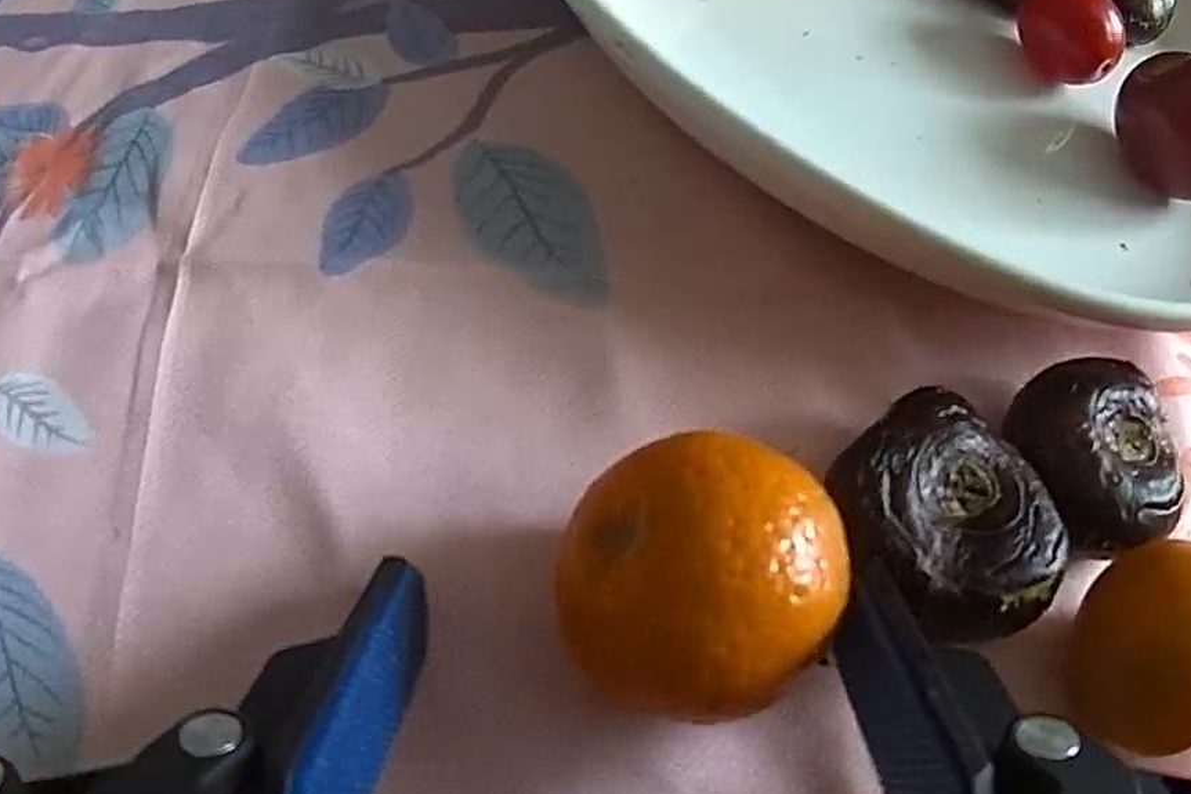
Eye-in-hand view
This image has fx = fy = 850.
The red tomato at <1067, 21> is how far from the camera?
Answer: 19.2 cm
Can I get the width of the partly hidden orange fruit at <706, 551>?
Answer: 3.7 cm
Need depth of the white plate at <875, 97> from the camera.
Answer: 19.1 cm
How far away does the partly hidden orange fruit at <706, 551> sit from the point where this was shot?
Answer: 10.0 cm
